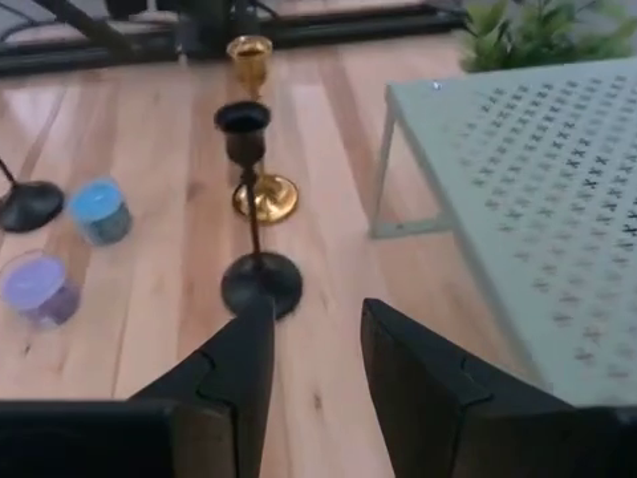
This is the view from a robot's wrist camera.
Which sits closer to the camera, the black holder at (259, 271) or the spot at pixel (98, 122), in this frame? That would be the black holder at (259, 271).
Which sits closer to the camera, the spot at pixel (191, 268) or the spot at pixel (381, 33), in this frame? That would be the spot at pixel (191, 268).
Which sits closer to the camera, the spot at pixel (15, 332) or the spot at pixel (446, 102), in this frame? That would be the spot at pixel (446, 102).
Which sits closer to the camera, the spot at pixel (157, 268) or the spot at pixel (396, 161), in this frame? That would be the spot at pixel (157, 268).
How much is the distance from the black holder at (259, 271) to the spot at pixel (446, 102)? Looks like 18.5 centimeters.
